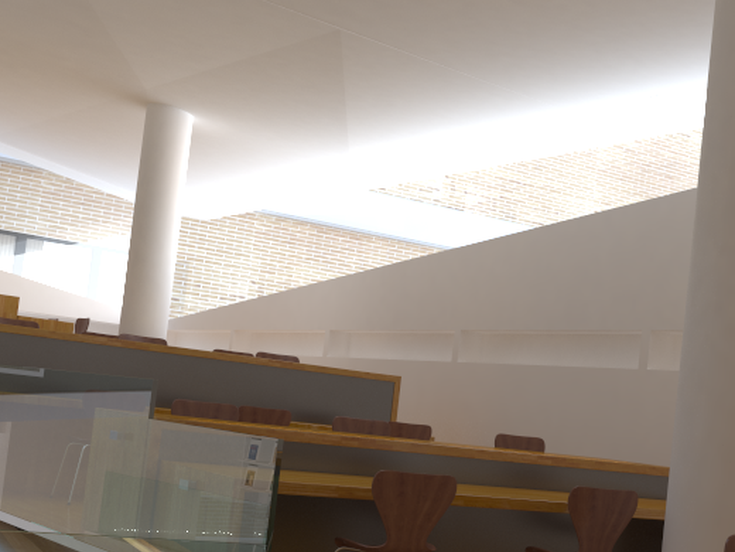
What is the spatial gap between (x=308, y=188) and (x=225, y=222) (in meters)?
2.06

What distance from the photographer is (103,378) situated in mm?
5794

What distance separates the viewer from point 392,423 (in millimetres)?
8494

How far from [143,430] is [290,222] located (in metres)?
8.04

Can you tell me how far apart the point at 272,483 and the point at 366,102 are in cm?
587

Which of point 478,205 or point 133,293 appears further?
point 133,293

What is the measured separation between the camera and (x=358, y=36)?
331 inches

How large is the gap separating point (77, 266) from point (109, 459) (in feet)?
33.7

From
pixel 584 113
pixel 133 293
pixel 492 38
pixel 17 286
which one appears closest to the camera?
pixel 492 38

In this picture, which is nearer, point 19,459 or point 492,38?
point 19,459

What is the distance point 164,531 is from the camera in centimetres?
507

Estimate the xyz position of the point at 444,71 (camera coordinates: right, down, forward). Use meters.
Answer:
(0.54, -1.42, 8.81)

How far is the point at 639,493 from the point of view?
6.76m

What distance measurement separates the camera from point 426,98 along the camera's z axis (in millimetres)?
9514

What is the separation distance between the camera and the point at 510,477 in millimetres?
6321

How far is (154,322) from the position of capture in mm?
11302

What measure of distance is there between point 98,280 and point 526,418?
798 cm

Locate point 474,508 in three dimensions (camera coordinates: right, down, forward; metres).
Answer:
(0.53, 1.15, 6.14)

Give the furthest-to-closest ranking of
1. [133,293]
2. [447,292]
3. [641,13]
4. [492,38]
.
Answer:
[133,293]
[447,292]
[492,38]
[641,13]

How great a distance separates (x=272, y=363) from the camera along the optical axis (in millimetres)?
8790

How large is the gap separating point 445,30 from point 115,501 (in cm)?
391

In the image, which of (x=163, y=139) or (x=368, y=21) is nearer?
(x=368, y=21)

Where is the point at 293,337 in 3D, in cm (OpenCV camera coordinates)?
(-77, 64, 1309)
